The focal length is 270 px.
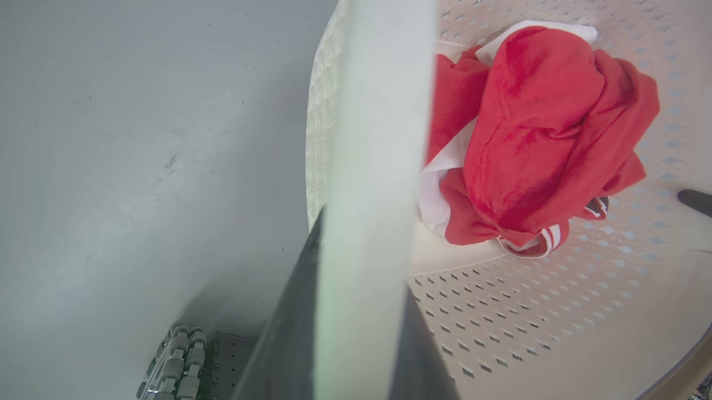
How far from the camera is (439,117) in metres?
0.200

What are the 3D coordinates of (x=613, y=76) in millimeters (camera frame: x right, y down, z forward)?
(162, -72, 163)

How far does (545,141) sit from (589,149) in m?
0.025

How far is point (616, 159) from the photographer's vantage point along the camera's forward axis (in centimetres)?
16.5

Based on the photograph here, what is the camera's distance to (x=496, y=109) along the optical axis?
167 mm

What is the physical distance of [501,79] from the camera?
0.552 feet

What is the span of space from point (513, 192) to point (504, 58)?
0.287 feet

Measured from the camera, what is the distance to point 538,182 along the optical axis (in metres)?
0.184

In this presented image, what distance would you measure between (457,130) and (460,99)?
0.075 feet

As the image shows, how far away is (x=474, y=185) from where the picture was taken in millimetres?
181

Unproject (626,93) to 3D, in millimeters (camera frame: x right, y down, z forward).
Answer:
(170, -62, 163)

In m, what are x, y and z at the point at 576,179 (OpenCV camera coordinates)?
(0.141, -0.008, 0.170)

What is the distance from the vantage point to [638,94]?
0.156m

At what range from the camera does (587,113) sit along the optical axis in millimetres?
169

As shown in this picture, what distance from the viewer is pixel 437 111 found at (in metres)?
0.199

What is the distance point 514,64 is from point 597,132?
6.7cm
